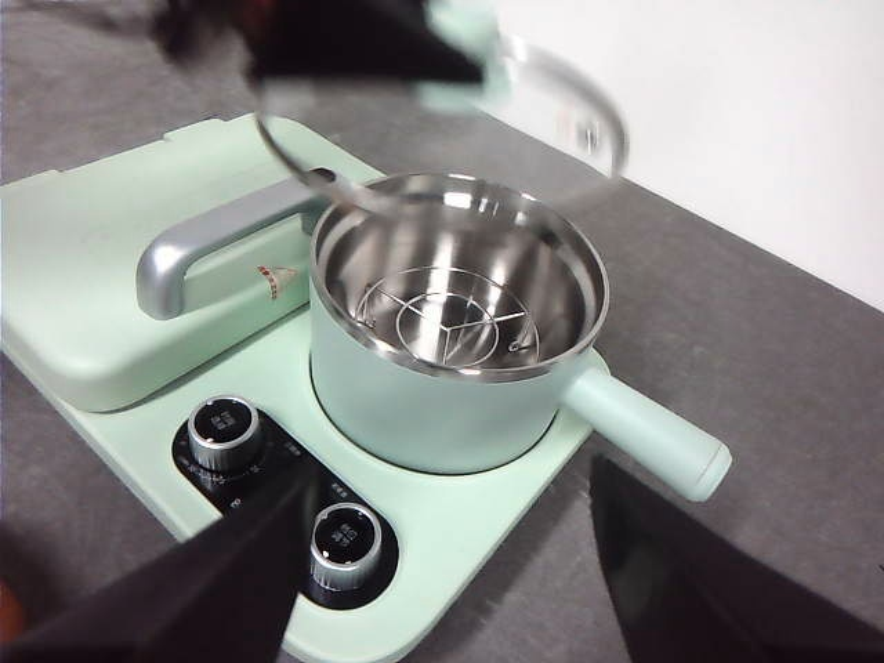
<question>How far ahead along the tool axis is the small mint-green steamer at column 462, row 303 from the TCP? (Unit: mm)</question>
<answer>Along where the gripper points, the separation between its tips and the small mint-green steamer at column 462, row 303 is 252 mm.</answer>
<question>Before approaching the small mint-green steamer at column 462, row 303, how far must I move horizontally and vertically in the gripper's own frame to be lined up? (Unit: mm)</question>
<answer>In the gripper frame, pointing the fingers straight at the small mint-green steamer at column 462, row 303 calls for a shift of 5 mm to the right and 49 mm down.</answer>
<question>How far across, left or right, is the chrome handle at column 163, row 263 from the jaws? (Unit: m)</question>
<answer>The horizontal offset in the image from the tool tip to the chrome handle at column 163, row 263 is 0.145 m to the left.</answer>
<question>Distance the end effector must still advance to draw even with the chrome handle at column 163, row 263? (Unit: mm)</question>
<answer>Looking down the gripper's axis, the fingertips are behind the chrome handle at column 163, row 263 by 199 mm.</answer>
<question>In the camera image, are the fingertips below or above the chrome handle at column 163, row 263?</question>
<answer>The fingertips appear below the chrome handle at column 163, row 263 in the camera image.</answer>
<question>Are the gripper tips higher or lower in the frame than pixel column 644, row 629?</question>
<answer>In the frame, the gripper tips appear higher than pixel column 644, row 629.</answer>
